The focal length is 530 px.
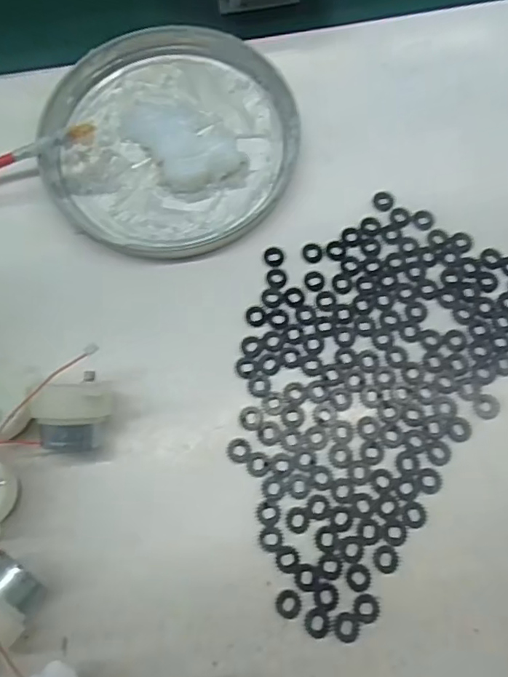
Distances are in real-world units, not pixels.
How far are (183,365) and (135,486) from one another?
57mm

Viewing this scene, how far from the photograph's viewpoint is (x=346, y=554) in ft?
0.715

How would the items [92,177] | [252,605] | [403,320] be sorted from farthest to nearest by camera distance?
[92,177], [403,320], [252,605]

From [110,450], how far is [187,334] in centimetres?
6.2

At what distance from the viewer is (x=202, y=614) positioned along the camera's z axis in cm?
21.3

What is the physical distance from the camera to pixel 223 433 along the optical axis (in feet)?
0.771

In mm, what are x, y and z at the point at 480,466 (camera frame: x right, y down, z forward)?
(96, 54, 227)

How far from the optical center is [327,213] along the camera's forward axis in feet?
0.873

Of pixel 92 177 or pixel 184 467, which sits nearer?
pixel 184 467

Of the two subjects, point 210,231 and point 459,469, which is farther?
point 210,231

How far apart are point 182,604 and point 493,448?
0.477ft

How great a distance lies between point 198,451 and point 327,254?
11.2 centimetres

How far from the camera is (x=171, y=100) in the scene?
0.289 metres

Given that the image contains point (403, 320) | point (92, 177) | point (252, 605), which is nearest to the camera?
point (252, 605)

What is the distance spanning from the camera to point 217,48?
29.1cm

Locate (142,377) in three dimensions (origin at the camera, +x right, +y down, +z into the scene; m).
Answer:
(-0.052, 0.018, 0.248)

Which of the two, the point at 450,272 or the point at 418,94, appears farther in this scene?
the point at 418,94

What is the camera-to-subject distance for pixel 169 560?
22.1cm

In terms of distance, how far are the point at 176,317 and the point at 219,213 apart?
0.059 meters

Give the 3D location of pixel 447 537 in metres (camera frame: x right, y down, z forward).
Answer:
(0.079, 0.081, 0.218)

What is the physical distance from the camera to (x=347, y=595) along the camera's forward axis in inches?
8.39

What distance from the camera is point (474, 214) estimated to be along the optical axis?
26.2 centimetres

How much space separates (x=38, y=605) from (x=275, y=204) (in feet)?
0.681
